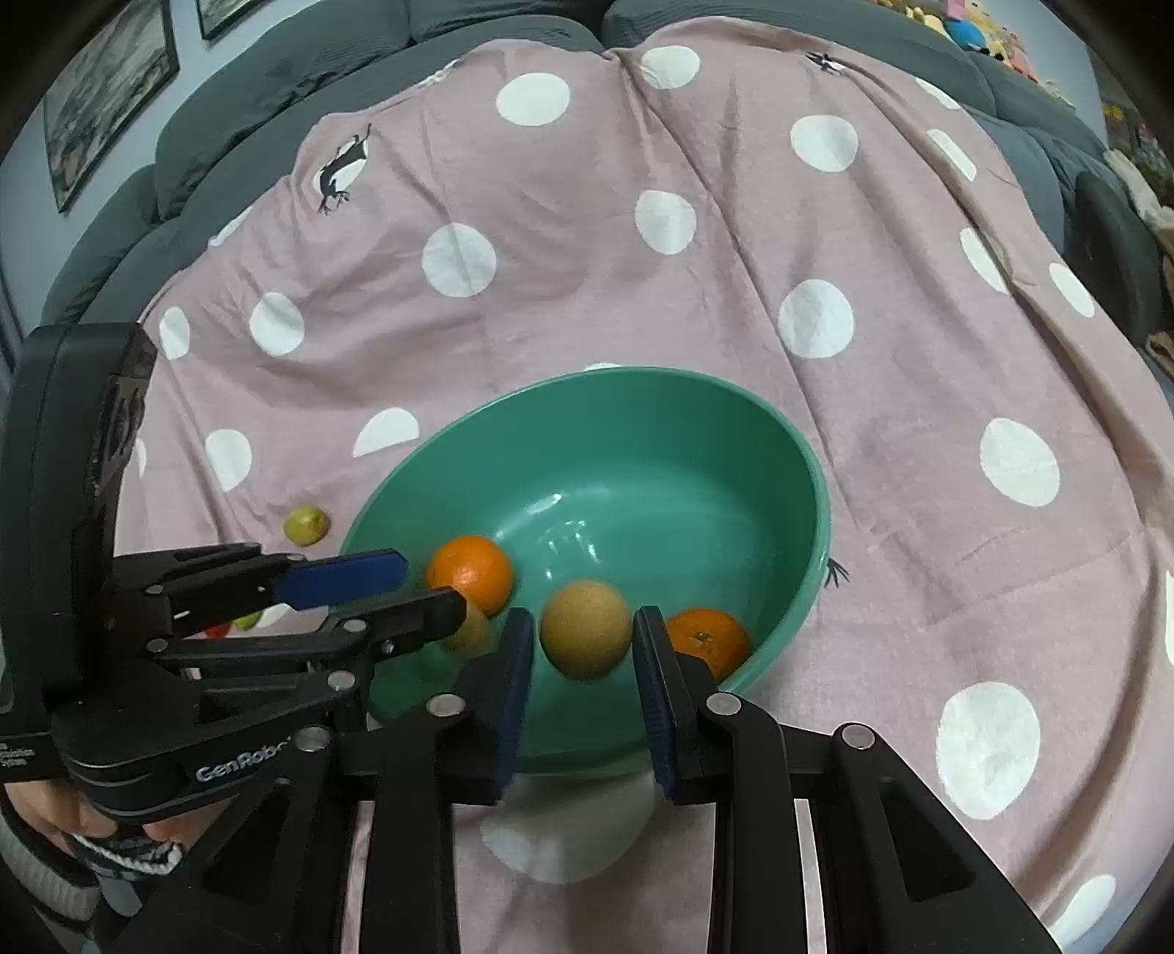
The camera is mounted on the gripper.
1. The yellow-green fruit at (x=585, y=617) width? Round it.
2cm
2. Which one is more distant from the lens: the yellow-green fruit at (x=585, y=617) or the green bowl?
The green bowl
